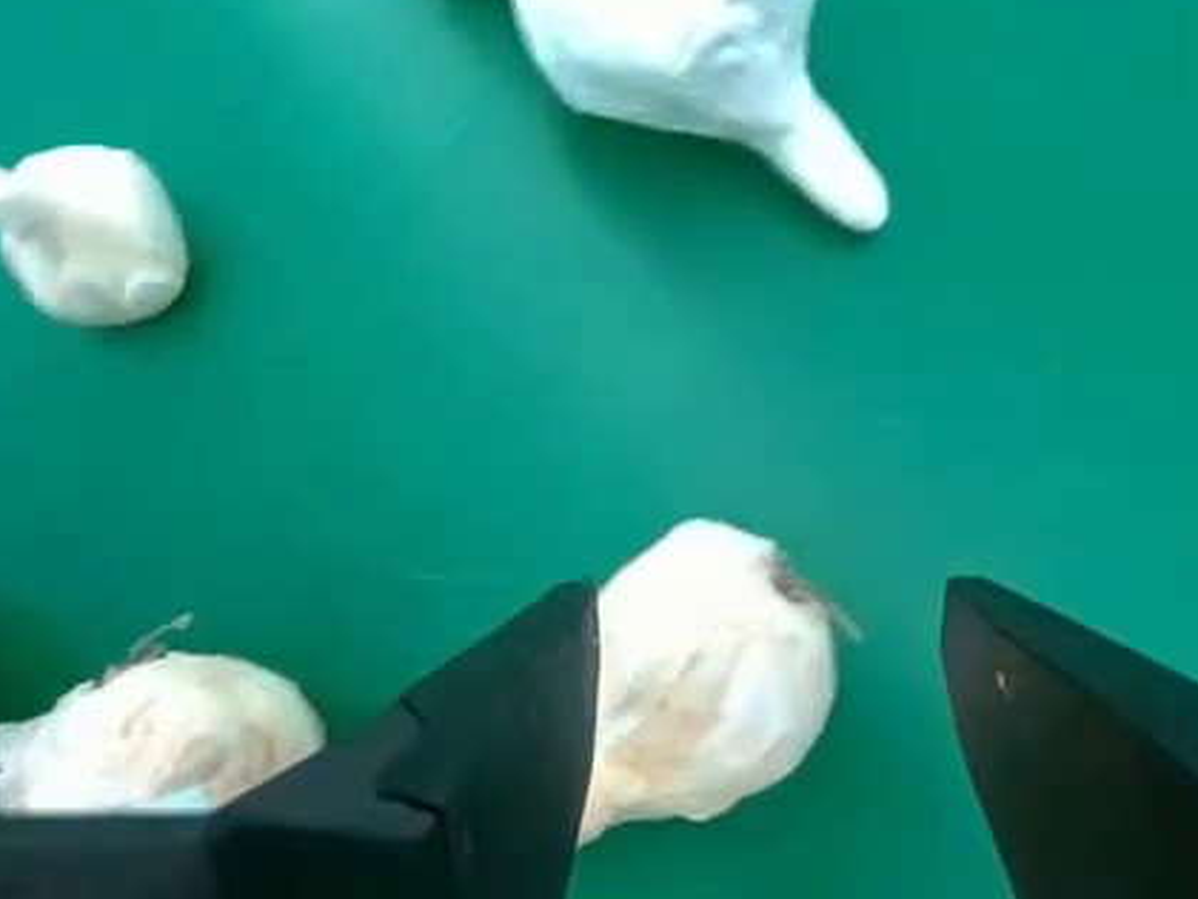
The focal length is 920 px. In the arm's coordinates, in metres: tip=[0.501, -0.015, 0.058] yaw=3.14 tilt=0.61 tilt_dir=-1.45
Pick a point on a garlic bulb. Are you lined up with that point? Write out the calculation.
Garlic bulb: pixel (708, 672)
Where the gripper would land, going straight down: (754, 638)
Gap right in the image ~ -0.006 m
Gap up in the image ~ -0.004 m
Image right, in the arm's axes = (cos(yaw), sin(yaw)) = (cos(3.14), sin(3.14)) = (-1.000, 0.002)
Image up, in the arm's axes = (-sin(yaw), cos(yaw)) = (-0.002, -1.000)
Move = gap right * image right + gap up * image up = -0.006 * (-1.000, 0.002) + (-0.004) * (-0.002, -1.000) = (0.006, 0.004) m
Target = tip + move = (0.501, -0.015) + (0.006, 0.004) = (0.507, -0.011) m
Distance to move = sqrt(0.006**2 + 0.004**2) = 0.007 m
Lined up (within 0.02 m)? 0.007 < 0.02, so yes
